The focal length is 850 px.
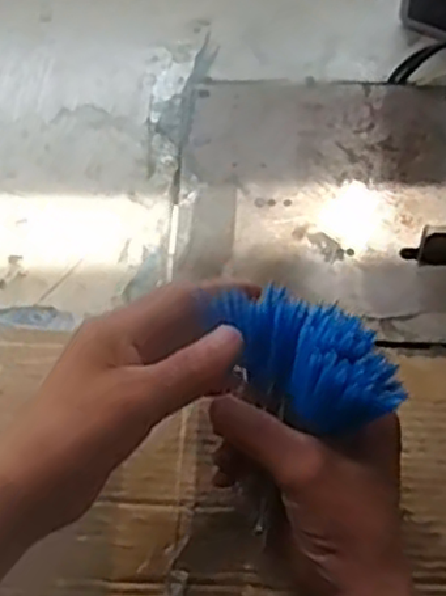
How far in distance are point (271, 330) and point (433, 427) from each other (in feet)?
0.48

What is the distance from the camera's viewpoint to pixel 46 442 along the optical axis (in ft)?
1.27

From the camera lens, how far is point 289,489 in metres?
0.42

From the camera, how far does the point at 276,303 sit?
434 mm

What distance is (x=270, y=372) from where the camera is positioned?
0.44 meters

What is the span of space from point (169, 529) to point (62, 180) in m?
0.28

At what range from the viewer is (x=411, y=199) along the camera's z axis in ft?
1.98

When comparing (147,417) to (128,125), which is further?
(128,125)

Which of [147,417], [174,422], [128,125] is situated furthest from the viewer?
[128,125]

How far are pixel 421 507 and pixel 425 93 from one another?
32.8 cm

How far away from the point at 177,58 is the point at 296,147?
15.2cm

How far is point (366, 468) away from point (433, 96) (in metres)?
0.34

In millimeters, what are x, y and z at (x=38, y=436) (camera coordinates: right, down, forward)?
(-85, 64, 390)

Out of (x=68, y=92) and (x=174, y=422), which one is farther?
(x=68, y=92)

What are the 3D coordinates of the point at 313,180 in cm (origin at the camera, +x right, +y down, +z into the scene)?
(6.5, -8.5, 61.6)

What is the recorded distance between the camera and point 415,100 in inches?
25.94

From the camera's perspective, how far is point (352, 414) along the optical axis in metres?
0.41

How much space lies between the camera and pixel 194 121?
2.171 feet

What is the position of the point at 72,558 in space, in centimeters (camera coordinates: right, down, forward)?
(-8.6, 14.8, 48.4)

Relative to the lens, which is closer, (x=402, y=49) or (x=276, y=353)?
(x=276, y=353)

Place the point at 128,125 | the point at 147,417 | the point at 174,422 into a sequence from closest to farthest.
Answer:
the point at 147,417 → the point at 174,422 → the point at 128,125

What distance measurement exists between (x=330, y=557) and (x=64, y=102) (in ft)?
1.42

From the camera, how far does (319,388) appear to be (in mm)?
407
